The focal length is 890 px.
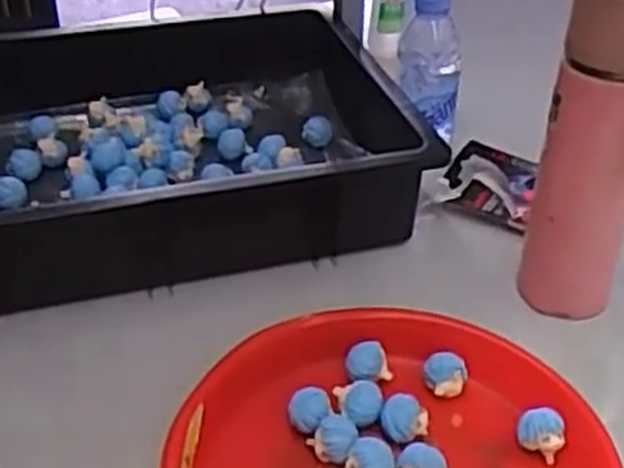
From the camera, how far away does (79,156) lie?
0.750 metres

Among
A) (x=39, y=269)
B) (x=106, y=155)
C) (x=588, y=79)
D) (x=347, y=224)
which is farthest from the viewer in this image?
(x=106, y=155)

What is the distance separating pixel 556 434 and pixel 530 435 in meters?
0.016

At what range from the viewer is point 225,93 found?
873 mm

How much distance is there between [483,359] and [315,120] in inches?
12.37

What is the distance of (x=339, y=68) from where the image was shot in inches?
34.46

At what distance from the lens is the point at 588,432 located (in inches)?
21.11

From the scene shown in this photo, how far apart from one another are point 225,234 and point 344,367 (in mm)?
132

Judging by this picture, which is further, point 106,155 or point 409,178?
point 106,155

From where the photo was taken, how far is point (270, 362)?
57.8cm

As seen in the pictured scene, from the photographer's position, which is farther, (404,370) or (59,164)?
(59,164)

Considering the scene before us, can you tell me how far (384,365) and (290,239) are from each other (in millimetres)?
133

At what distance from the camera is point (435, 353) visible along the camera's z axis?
0.584 meters

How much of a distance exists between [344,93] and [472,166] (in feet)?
0.561

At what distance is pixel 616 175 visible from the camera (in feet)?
1.914

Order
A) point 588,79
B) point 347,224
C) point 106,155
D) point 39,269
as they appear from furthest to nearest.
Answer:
point 106,155
point 347,224
point 39,269
point 588,79

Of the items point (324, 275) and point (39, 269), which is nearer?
point (39, 269)

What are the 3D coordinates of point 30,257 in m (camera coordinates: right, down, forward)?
(-0.191, 0.016, 0.604)

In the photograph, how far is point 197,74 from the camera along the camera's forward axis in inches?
34.39

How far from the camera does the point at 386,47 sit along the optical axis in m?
0.976

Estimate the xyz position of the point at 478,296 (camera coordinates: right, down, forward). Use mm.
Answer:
(134, 49, 720)

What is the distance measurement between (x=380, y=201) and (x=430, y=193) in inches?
3.99

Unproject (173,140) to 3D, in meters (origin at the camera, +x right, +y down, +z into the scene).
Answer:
(-0.123, -0.083, 0.783)
